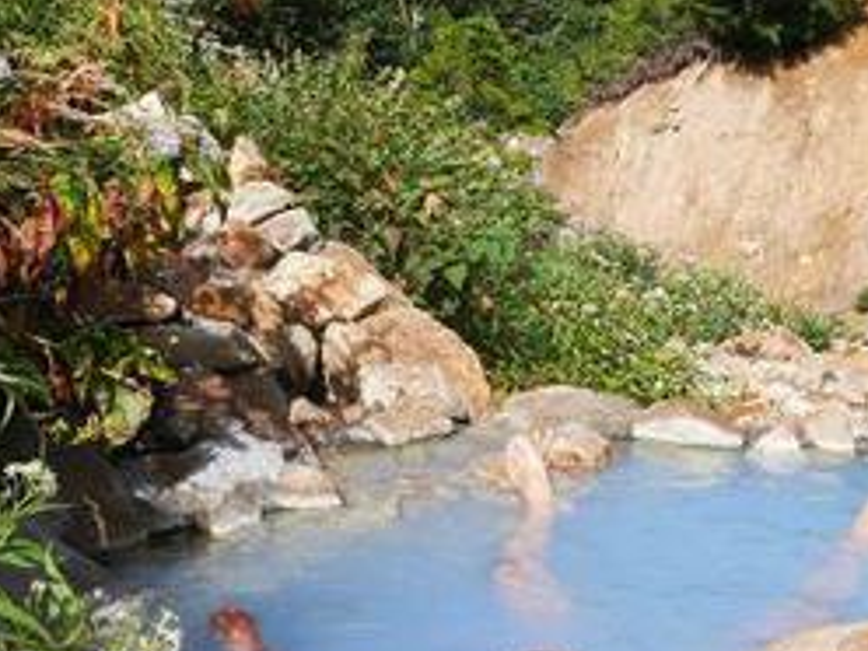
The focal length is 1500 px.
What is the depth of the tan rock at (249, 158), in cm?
923.4
